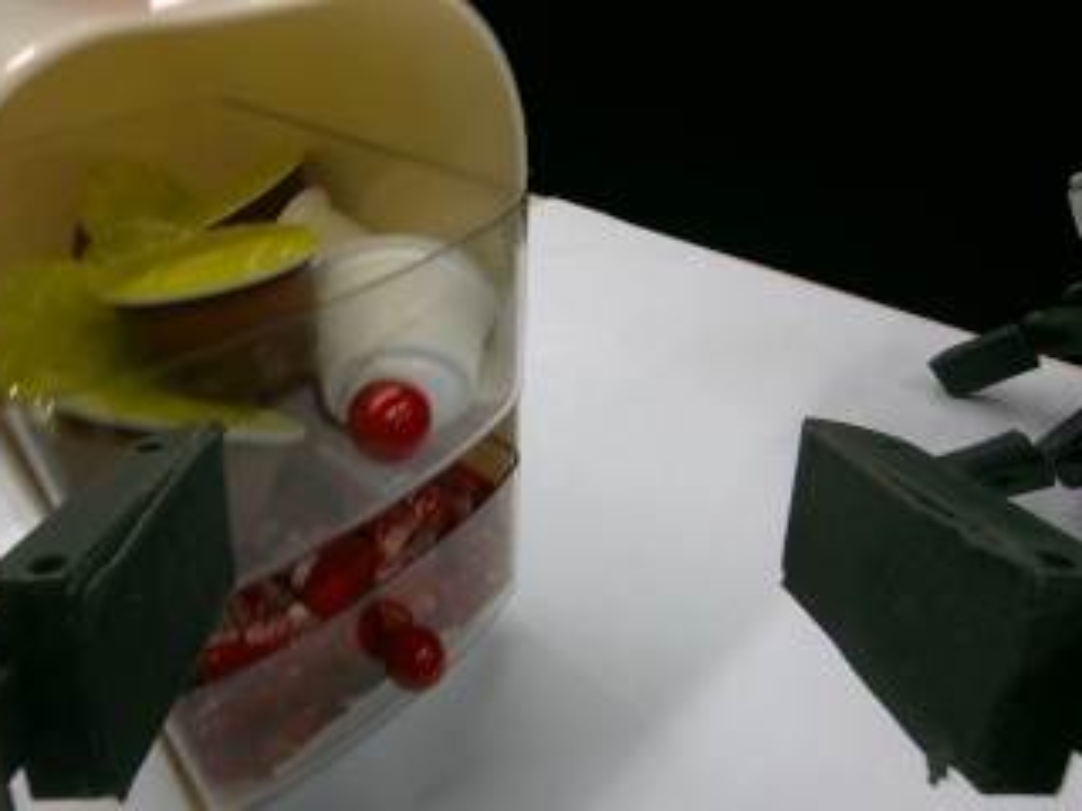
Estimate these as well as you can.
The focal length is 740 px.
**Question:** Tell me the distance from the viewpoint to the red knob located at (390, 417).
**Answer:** about 14 cm

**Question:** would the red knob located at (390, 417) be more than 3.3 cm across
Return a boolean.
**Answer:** false

